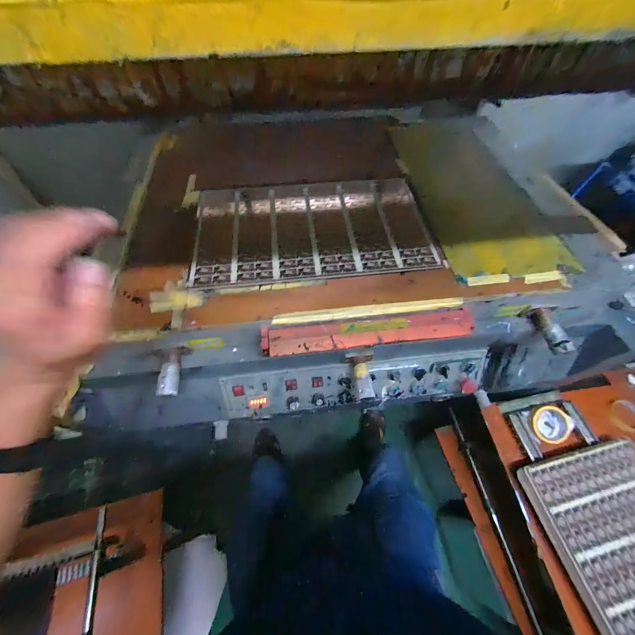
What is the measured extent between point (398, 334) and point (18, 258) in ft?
1.57

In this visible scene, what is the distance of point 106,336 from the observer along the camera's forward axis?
0.727 feet

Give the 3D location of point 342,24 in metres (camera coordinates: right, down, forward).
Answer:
(0.011, -0.131, 0.124)

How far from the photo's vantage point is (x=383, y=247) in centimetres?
59.5

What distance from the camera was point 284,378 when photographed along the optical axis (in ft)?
2.04

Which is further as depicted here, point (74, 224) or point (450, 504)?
point (450, 504)

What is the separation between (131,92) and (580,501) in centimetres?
104.3

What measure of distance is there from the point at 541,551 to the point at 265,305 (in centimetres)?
85.9

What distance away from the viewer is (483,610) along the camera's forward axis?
0.92 metres

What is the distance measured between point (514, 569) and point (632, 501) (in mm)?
360

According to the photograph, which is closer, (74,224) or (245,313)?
(74,224)

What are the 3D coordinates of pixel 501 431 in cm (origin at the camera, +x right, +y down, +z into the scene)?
(50.6, 31.3, 75.9)

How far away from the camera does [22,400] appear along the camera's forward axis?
0.21m

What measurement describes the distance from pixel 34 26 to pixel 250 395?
0.59m

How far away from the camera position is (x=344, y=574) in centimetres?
83.4

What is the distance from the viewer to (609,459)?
699 mm

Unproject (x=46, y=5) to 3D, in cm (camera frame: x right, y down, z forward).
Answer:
(-10.6, -12.2, 10.8)

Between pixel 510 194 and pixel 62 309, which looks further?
pixel 510 194

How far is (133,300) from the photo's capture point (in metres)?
0.53

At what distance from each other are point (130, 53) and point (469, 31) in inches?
6.09

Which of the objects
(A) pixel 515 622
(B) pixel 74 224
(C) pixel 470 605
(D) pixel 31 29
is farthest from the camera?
(C) pixel 470 605

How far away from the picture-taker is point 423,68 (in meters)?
0.17

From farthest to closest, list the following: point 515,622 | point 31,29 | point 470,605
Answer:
point 470,605 > point 515,622 > point 31,29
